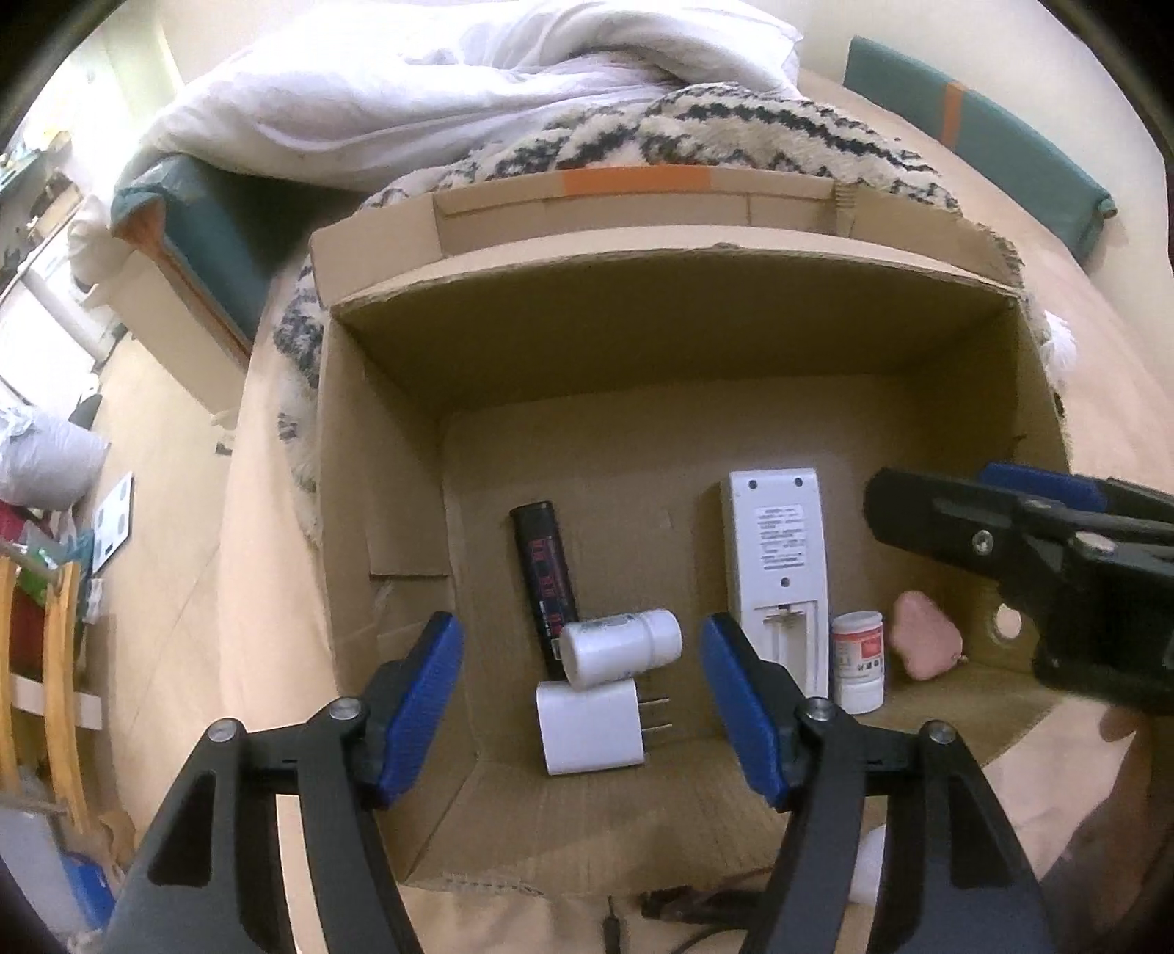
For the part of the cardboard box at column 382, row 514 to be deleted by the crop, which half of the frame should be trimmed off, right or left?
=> left
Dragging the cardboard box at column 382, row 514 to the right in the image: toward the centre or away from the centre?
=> toward the centre
